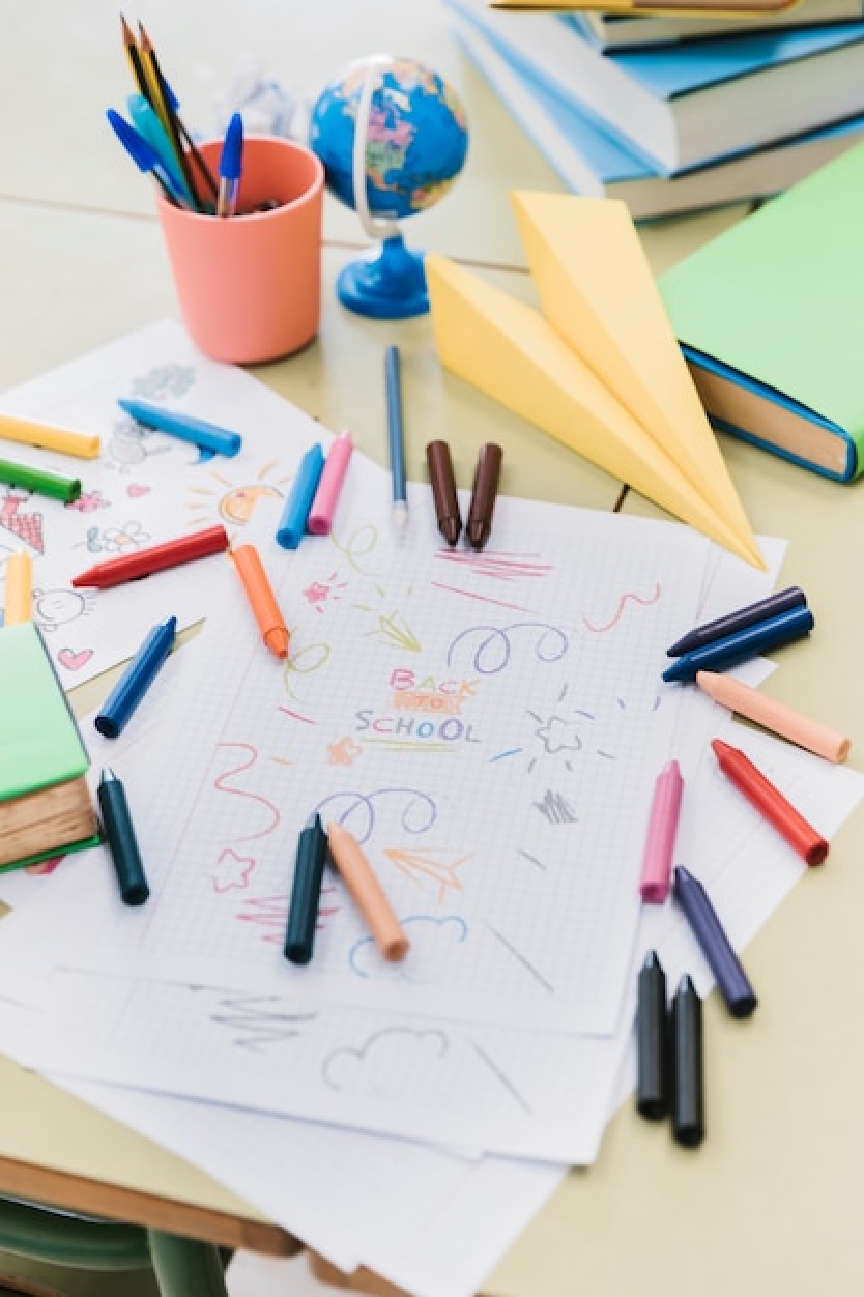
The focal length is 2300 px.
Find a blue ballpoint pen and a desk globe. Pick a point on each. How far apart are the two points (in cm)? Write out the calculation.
Blue ballpoint pen: pixel (396, 434), depth ≈ 113.0 cm
Desk globe: pixel (388, 168), depth ≈ 116.8 cm
Offset in the image plane ≈ 13.8 cm
Depth offset = 116.8 − 113.0 = 3.8 cm
Total distance = √(offset in the image plane² + depth offset²) = √(13.8² + 3.8²) = 14.3 cm
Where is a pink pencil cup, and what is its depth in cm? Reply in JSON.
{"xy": [251, 255], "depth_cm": 113.5}
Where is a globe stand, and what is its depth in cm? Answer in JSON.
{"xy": [390, 260], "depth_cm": 122.2}
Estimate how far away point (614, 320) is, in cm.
113.3
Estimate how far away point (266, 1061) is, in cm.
88.6
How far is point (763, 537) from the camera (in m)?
1.080
